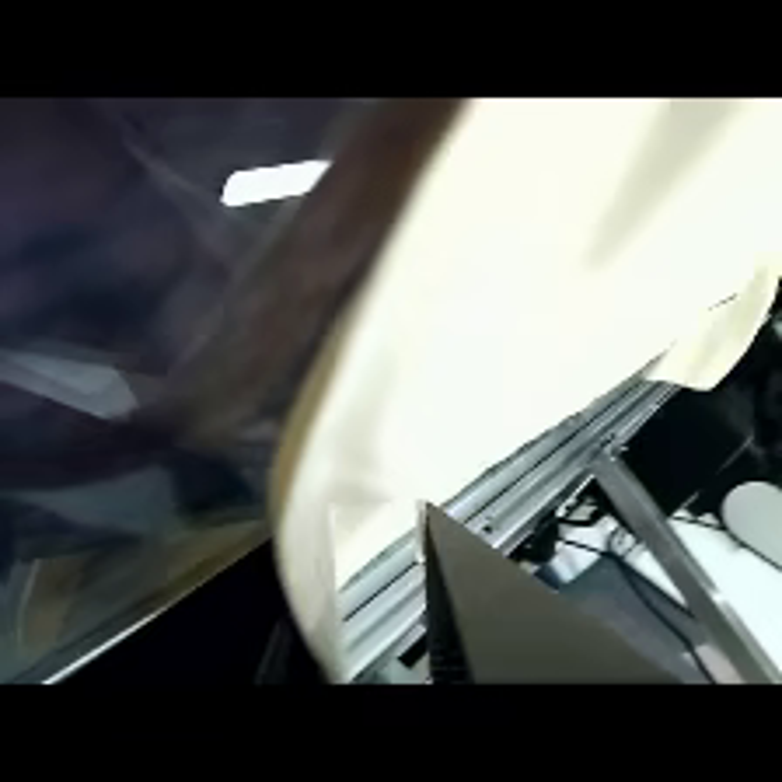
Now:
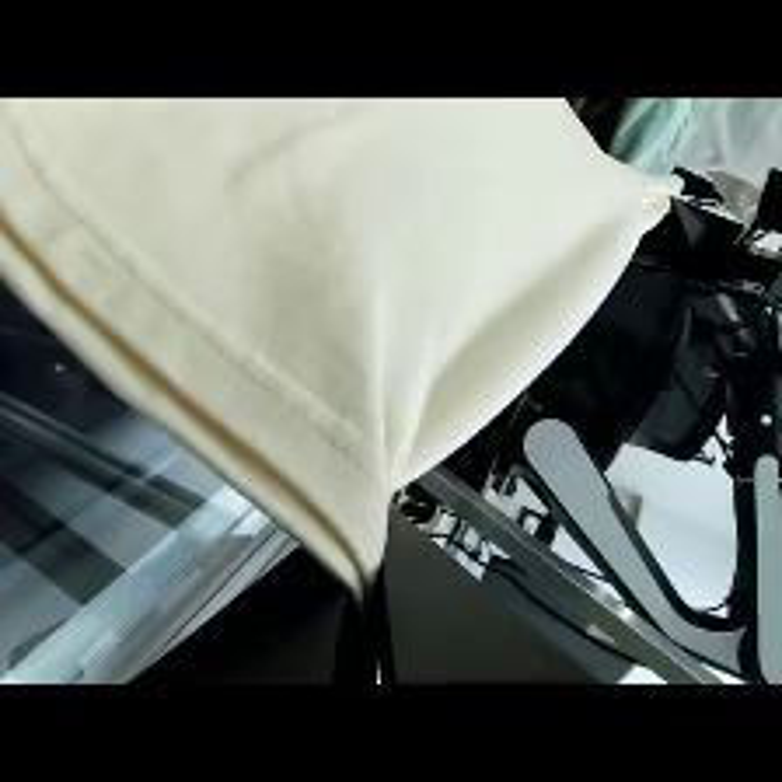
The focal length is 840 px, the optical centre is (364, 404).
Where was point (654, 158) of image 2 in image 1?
out of view
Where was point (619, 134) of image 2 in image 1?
out of view
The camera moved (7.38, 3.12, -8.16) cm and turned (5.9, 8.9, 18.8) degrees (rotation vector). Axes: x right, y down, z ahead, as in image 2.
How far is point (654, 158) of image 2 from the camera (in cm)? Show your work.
Match in image 1: out of view, so can't triangulate
Depth by eye ≈ 94.0 cm
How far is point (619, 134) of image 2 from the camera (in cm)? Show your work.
Match in image 1: out of view, so can't triangulate
Depth by eye ≈ 89.6 cm
